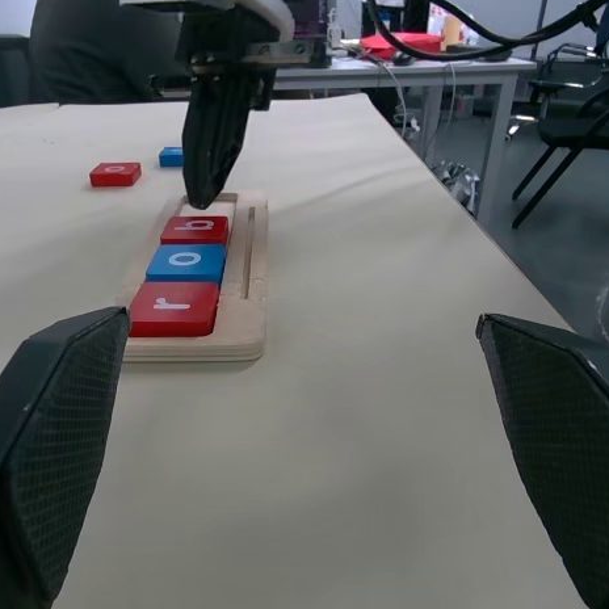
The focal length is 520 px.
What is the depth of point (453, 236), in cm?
28.0
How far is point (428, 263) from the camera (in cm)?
25.3
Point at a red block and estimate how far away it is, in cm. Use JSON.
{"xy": [116, 172], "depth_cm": 35.9}
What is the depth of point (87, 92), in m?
0.897
